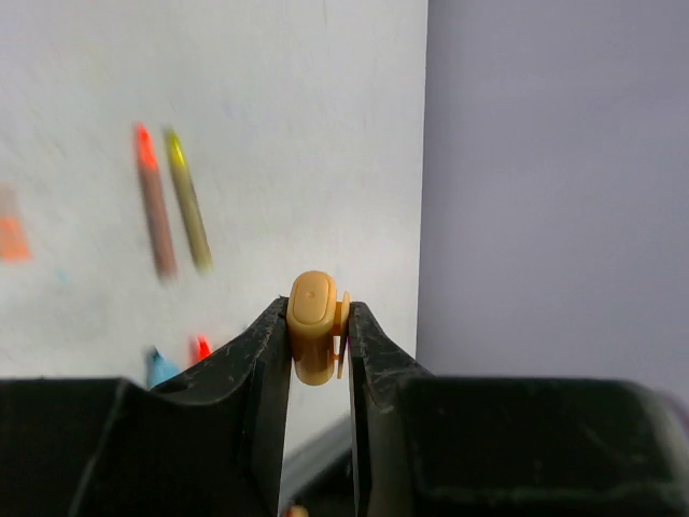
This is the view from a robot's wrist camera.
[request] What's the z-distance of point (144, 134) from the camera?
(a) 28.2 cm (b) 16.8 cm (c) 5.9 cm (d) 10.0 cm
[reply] a
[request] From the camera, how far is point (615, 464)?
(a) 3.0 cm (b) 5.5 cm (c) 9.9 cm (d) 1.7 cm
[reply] a
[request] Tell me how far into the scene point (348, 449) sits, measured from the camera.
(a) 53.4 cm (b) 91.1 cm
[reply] a
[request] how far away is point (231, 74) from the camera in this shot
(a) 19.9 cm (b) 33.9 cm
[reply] b
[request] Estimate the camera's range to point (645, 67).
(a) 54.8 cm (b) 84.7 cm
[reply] a
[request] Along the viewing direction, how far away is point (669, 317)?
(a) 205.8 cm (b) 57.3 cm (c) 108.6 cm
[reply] b
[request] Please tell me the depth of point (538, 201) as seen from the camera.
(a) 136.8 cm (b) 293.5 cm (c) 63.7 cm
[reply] c
